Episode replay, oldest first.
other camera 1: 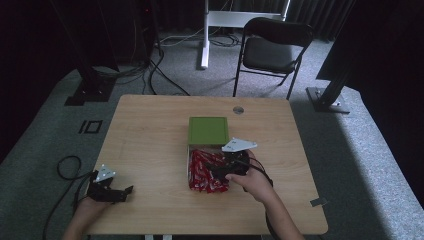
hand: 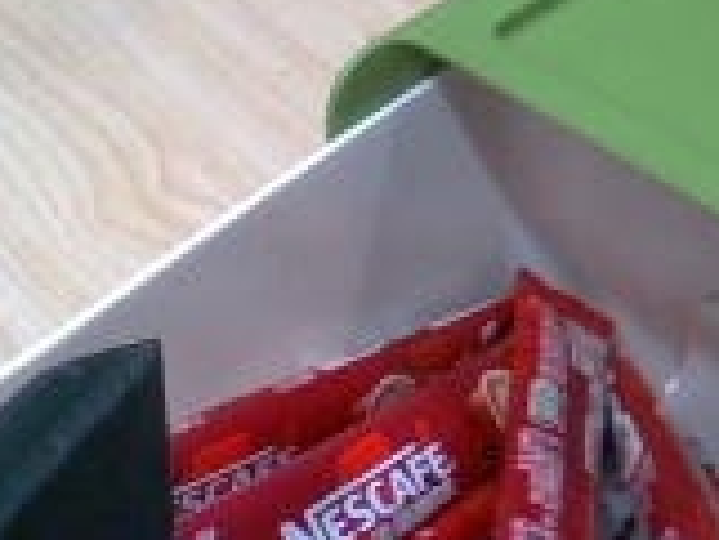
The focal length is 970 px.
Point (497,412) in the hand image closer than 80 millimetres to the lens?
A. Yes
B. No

B

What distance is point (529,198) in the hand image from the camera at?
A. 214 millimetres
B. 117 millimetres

A

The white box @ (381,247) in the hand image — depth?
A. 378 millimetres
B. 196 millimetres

B

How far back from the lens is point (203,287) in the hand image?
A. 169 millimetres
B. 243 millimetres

A

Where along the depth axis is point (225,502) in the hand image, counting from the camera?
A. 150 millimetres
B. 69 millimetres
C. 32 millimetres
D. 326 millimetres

A

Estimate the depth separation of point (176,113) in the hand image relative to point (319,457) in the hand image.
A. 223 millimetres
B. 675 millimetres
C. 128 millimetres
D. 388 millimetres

A

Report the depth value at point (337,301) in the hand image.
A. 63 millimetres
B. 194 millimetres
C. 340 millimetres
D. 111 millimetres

B

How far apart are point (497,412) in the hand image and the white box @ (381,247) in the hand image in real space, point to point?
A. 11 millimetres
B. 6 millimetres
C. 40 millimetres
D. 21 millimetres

C

